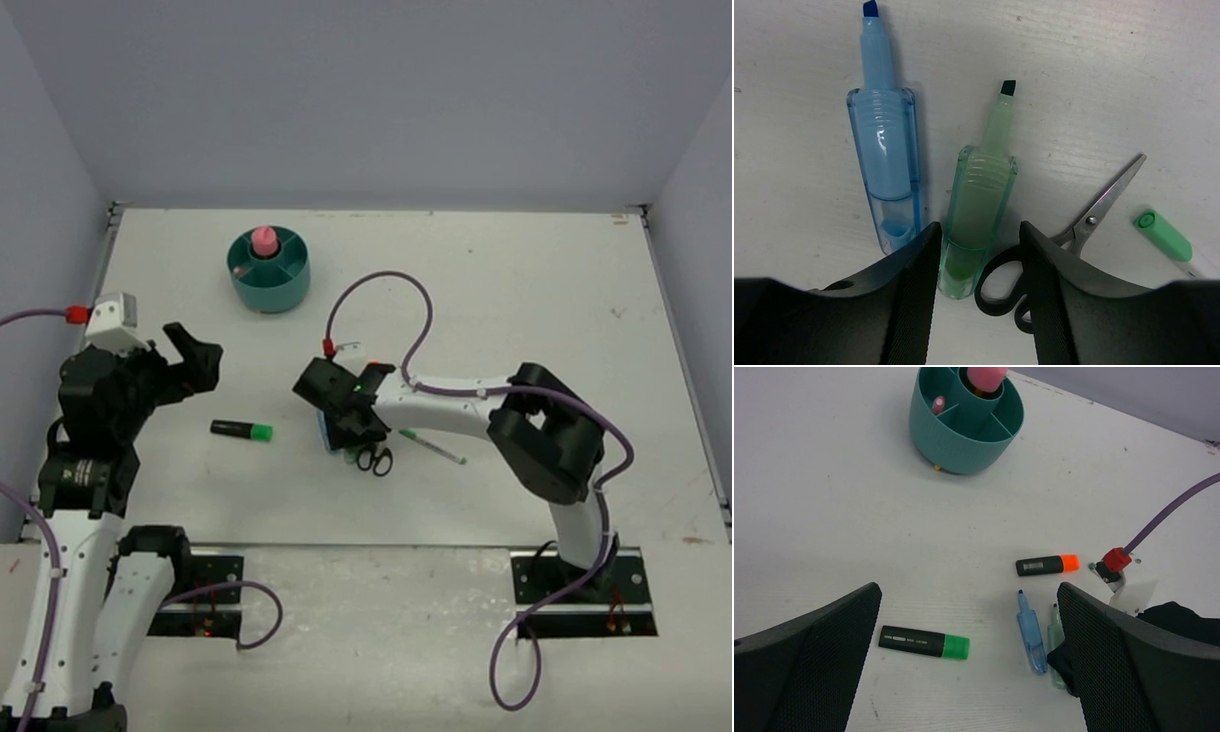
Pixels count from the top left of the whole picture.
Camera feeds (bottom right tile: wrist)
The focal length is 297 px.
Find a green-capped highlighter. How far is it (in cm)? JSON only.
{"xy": [924, 642], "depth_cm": 34.0}
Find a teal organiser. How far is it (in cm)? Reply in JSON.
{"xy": [962, 439], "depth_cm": 36.0}
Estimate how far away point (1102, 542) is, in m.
0.52
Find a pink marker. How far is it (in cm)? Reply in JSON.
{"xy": [937, 403], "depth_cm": 35.3}
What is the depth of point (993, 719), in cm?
35.7
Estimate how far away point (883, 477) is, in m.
0.40
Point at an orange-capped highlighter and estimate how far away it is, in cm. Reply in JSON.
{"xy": [1047, 565], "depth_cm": 44.1}
